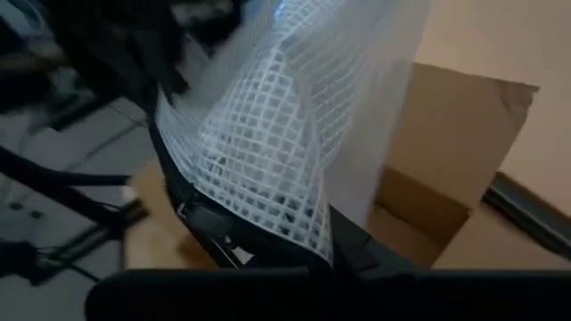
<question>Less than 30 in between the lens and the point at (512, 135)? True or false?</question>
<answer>true</answer>
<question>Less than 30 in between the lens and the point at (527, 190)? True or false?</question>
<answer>true</answer>
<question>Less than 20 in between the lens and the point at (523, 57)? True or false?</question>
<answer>false</answer>
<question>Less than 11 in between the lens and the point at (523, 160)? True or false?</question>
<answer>false</answer>
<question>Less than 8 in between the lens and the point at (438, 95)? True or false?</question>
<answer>false</answer>
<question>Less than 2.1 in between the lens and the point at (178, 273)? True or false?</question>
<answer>true</answer>
